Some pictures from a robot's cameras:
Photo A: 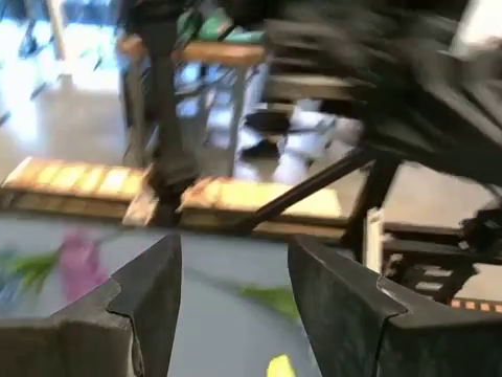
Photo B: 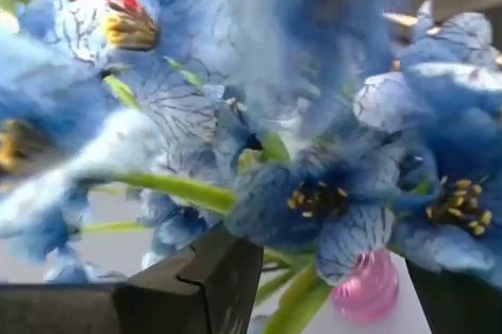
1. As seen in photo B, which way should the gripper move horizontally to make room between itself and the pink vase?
left
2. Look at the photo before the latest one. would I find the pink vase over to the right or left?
left
